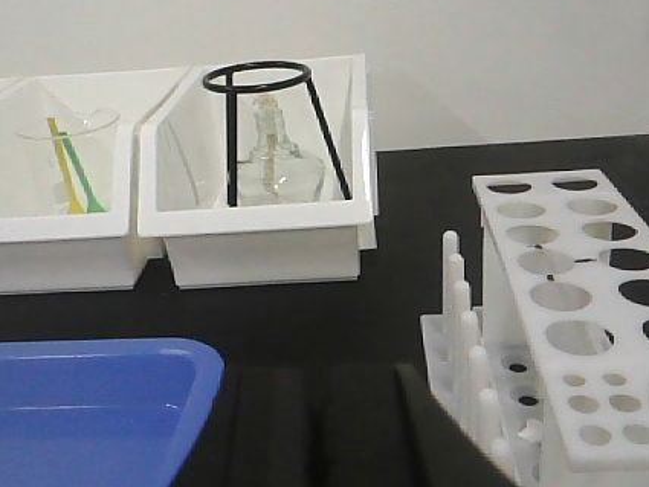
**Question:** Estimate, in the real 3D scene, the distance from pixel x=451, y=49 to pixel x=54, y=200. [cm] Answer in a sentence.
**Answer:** A string stretched from pixel x=451, y=49 to pixel x=54, y=200 would measure 38 cm.

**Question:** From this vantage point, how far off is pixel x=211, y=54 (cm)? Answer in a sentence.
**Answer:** Seen from the camera, pixel x=211, y=54 lies at a depth of 72 cm.

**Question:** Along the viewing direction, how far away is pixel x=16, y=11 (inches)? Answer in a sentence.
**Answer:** The camera sees pixel x=16, y=11 at a depth of 28 in.

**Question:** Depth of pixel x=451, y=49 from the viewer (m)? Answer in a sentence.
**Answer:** Measured from the camera, pixel x=451, y=49 is 0.71 m away.

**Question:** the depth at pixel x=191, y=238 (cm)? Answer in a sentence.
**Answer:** Relative to the camera, pixel x=191, y=238 sits at a depth of 49 cm.

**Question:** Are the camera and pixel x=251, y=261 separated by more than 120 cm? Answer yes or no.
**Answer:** no

